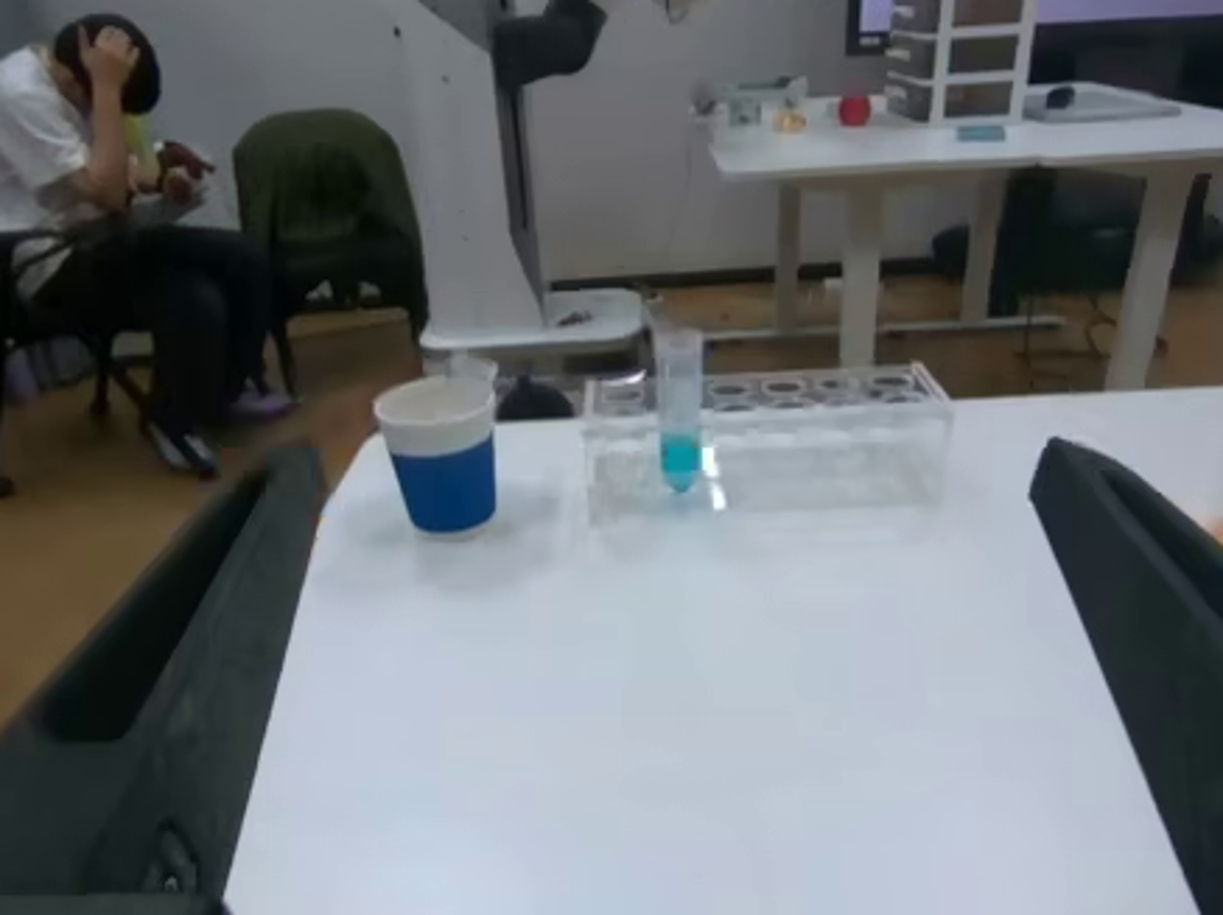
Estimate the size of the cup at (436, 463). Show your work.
Physical size ≈ 10.2 cm
Opposite edges: (434, 379), (438, 533)
Size in the image = sqrt((438 - 434)^2 + (533 - 379)^2) = 154 px
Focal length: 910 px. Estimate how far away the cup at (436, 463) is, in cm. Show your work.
Distance = focal length * physical size / size in the image = 910 * 10.2 / 154 = 60.3 cm
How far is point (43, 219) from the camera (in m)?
1.92
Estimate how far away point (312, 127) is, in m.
2.73
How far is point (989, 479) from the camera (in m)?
0.63
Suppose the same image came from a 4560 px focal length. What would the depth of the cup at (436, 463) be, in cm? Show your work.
Distance = focal length * physical size / size in the image = 4560 * 10.2 / 154 = 302.0 cm
